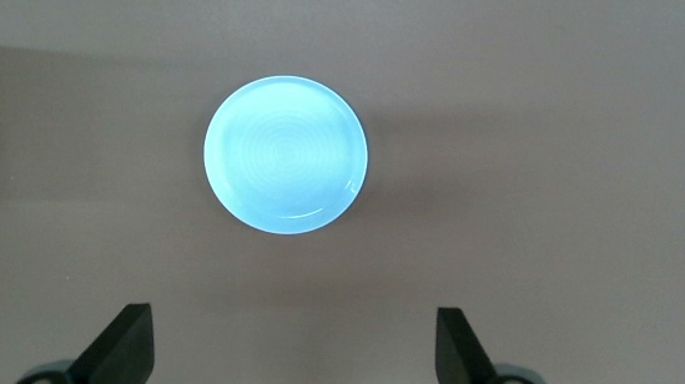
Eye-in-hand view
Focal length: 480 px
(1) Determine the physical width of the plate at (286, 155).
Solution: 18.9 cm
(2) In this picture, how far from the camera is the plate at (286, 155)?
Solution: 56.4 cm
